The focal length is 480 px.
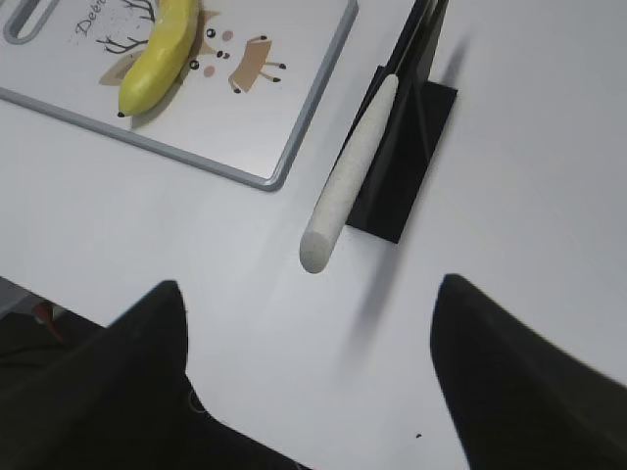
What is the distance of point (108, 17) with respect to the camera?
49.2cm

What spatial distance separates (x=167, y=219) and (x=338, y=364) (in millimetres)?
194

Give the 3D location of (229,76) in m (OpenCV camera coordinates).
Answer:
(-0.082, -0.134, 0.461)

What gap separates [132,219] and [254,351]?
0.161 m

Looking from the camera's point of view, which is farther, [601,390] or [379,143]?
[379,143]

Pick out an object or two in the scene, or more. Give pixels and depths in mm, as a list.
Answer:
- cutting board (284, 148): 433 mm
- black stand (416, 127): 373 mm

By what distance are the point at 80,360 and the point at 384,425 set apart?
326mm

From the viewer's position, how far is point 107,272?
41.8cm

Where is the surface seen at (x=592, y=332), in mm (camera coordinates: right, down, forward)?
(213, 89, 373)

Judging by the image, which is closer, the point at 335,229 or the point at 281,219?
the point at 335,229

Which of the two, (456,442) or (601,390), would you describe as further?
(456,442)

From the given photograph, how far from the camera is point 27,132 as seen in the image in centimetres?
46.6

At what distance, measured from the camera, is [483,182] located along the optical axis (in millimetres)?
416

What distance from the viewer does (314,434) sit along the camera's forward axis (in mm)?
367

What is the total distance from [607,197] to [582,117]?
0.248 feet

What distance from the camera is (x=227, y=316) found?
0.398 metres

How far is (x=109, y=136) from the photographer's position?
45.7 centimetres

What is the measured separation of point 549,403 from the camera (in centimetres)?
6.9
